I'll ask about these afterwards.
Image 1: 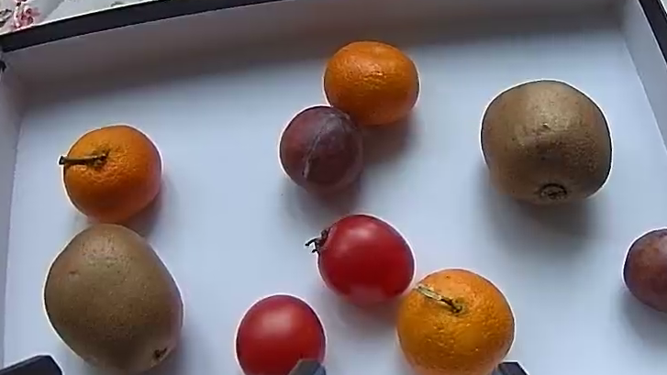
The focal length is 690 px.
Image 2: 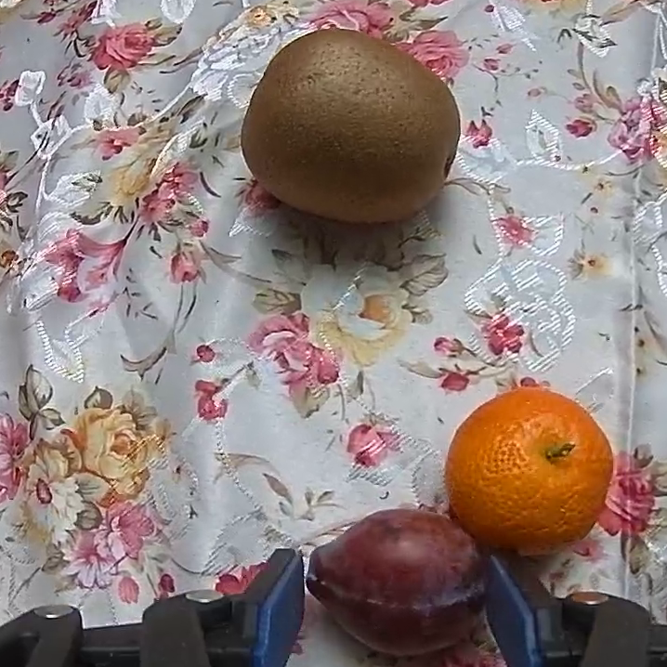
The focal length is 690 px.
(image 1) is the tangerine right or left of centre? right
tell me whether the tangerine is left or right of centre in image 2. right
